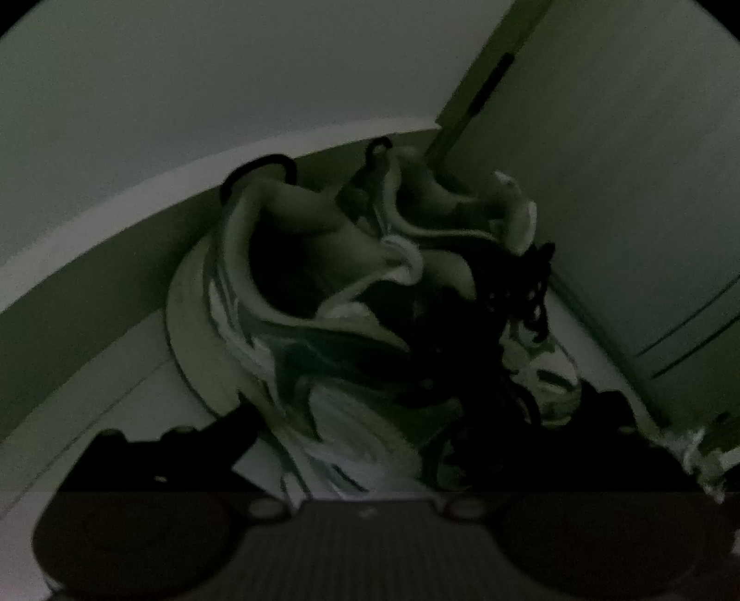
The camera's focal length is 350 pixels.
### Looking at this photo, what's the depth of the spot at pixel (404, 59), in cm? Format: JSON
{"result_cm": 21.7}

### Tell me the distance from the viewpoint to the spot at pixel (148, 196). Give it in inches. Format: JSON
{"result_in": 5.2}

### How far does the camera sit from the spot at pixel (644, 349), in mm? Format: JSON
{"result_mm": 411}

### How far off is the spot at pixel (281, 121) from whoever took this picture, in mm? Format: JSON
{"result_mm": 182}

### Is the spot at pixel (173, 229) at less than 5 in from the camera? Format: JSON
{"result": false}

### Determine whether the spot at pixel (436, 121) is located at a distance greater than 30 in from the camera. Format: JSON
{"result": false}

